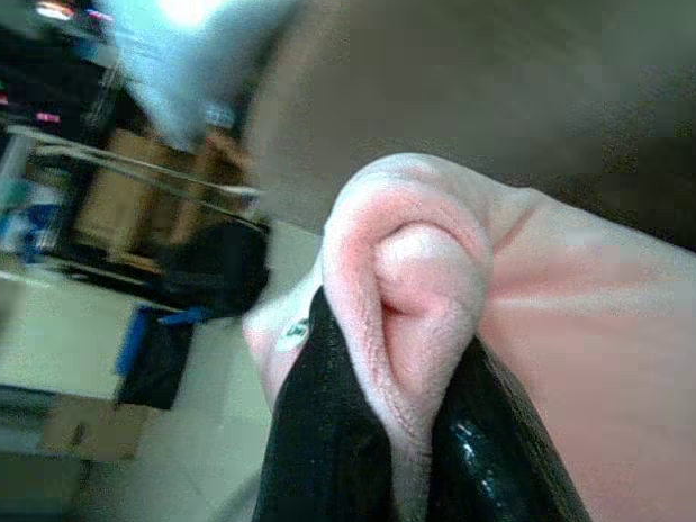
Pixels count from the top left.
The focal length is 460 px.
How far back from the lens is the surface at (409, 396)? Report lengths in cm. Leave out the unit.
6.1
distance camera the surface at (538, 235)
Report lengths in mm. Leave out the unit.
121
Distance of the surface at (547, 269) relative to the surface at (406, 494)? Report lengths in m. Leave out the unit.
0.076
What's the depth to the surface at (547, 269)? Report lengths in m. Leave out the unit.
0.116
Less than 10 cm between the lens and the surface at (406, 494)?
Yep
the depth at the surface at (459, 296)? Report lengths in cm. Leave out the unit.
6.5
